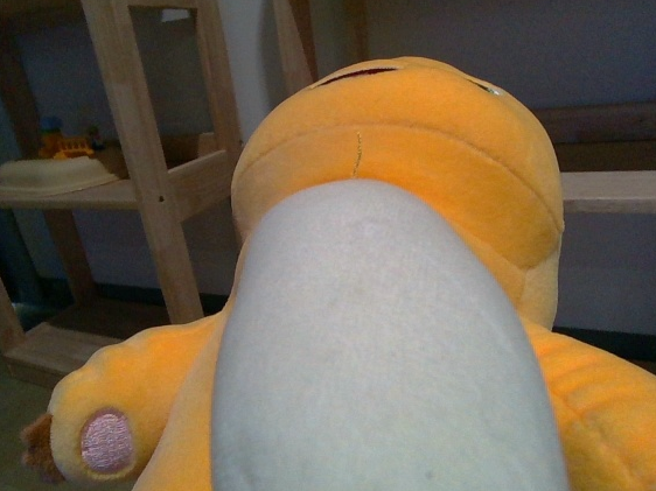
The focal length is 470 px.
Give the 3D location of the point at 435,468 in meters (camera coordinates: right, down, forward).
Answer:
(0.016, 0.034, 0.071)

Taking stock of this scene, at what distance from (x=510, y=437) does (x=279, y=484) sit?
1.52 inches

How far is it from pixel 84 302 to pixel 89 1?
907 millimetres

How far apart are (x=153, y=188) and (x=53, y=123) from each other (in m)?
0.45

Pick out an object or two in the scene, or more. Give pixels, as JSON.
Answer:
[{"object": "plush", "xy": [391, 302]}]

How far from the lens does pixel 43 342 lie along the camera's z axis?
1.10 metres

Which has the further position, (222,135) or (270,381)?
(222,135)

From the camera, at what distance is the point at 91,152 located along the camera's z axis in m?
0.87

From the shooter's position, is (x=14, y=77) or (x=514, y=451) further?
(x=14, y=77)

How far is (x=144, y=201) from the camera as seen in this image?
0.70m

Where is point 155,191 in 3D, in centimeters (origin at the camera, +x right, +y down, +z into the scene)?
(-26.3, -8.2, 70.0)

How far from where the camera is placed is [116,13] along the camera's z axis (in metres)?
0.61

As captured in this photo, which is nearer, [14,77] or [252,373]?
[252,373]

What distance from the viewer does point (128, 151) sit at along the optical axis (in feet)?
2.19

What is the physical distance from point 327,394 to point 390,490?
17 mm

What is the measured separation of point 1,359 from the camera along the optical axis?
1183 millimetres

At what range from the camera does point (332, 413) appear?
77mm

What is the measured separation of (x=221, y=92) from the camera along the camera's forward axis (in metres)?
0.81
